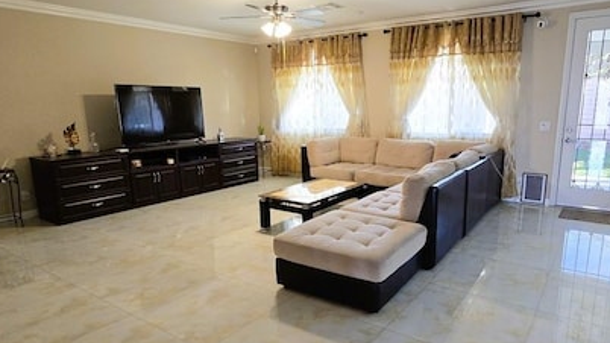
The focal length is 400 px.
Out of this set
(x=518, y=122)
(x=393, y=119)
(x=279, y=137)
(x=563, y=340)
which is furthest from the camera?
(x=279, y=137)

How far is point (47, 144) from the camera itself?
217 inches

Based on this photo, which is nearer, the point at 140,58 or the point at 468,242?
the point at 468,242

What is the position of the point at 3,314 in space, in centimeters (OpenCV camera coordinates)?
(-209, 101, 296)

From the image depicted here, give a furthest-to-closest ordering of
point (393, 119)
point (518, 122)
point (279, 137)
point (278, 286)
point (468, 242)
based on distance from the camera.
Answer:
1. point (279, 137)
2. point (393, 119)
3. point (518, 122)
4. point (468, 242)
5. point (278, 286)

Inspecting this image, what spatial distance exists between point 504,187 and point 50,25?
6.32m

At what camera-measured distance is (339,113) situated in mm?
7077

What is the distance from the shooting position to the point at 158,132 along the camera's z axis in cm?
624

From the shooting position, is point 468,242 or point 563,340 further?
point 468,242

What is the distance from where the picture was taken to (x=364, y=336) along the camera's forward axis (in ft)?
7.97

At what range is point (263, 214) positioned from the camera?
458cm

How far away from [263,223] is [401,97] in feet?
10.1

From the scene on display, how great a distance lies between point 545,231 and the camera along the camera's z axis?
13.6ft

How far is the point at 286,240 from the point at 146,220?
9.39 ft

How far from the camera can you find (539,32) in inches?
196

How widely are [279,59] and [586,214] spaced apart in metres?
5.56

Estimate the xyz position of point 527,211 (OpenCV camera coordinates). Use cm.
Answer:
(287, 52, 491)

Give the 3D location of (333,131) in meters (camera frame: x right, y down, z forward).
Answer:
(0.53, -0.70, 7.21)

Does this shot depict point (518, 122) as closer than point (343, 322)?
No

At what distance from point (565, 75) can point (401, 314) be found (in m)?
4.04

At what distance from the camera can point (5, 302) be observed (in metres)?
3.14

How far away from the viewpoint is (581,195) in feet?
16.0

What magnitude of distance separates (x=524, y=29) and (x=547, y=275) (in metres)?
3.46
